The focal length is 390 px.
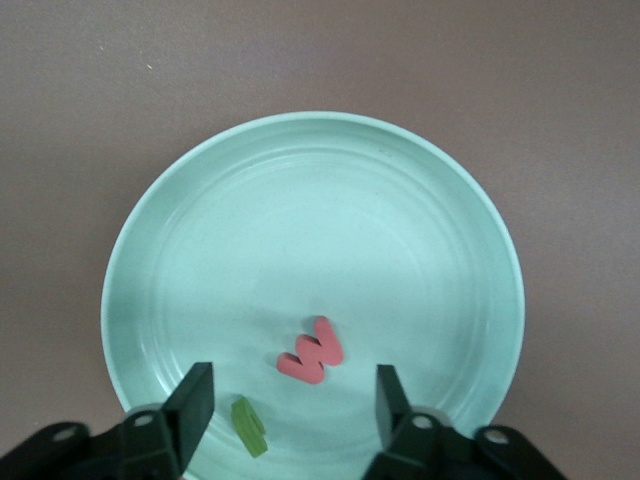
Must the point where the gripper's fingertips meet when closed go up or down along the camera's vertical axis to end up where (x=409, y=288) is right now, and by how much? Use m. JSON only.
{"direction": "up", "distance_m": 0.035}

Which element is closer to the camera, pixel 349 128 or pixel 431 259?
pixel 349 128

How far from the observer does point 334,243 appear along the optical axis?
198 mm

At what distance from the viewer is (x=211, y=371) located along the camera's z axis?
0.16 meters

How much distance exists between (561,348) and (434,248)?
9.8 cm

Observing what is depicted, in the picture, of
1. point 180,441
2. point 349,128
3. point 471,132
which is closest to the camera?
point 180,441

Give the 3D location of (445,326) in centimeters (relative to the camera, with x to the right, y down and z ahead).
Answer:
(6.5, 4.5, 20.4)

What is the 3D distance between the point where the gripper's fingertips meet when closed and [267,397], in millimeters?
54

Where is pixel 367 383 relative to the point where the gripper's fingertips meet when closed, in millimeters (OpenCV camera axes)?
(35, 17, 46)

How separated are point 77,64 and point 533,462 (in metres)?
0.24

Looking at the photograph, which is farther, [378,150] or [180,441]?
[378,150]

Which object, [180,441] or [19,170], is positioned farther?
[19,170]

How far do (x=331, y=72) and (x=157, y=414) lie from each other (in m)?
0.17

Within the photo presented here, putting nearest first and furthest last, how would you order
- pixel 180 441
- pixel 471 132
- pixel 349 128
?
pixel 180 441
pixel 349 128
pixel 471 132

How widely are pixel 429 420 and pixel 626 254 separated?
17.5cm

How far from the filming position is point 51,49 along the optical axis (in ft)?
0.60

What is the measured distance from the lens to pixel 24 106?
0.614ft

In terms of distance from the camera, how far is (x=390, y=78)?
0.19 m

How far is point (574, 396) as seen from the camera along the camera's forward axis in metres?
0.22

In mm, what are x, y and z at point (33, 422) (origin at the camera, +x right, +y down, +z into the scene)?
(-158, 99, 210)

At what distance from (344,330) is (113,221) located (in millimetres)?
132

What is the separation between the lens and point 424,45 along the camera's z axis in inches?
7.52

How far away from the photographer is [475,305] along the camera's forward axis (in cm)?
19.7

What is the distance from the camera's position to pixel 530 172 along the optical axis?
0.20m

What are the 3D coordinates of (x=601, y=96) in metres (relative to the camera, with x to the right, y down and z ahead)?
(0.144, -0.075, 0.198)

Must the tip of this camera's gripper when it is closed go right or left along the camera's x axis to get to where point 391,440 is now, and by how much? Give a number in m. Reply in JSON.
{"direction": "right", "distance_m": 0.030}

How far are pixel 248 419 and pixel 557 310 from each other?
179 mm
